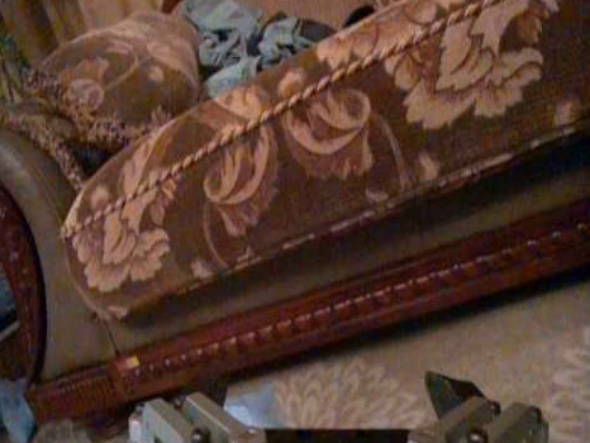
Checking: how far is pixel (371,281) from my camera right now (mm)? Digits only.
765

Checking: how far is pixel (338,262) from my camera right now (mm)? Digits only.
772

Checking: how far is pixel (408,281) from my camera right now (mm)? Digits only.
747

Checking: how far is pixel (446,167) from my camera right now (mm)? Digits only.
597

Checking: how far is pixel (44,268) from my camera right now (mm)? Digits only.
859

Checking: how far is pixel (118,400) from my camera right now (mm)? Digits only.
923

